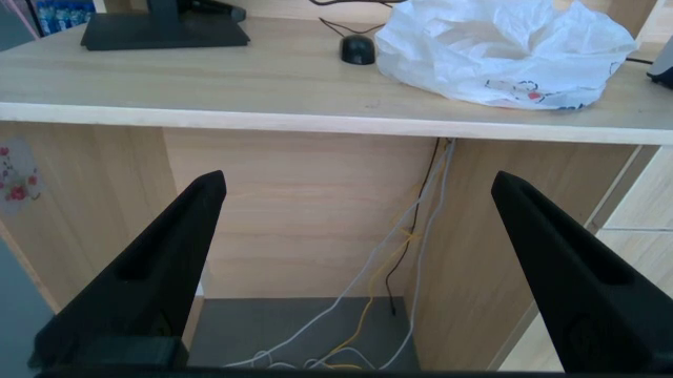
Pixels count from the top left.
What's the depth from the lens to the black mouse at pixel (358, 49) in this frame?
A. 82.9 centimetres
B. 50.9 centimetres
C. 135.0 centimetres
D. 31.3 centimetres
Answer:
B
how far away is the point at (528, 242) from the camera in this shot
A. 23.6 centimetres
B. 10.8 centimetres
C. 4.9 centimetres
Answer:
B
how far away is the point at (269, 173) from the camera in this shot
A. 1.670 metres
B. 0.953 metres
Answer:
B
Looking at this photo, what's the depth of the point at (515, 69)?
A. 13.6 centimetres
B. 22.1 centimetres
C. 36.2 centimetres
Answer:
C
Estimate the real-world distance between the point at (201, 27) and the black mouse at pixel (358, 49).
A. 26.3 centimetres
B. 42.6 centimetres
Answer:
A
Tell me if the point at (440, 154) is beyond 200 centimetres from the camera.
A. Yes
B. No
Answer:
B
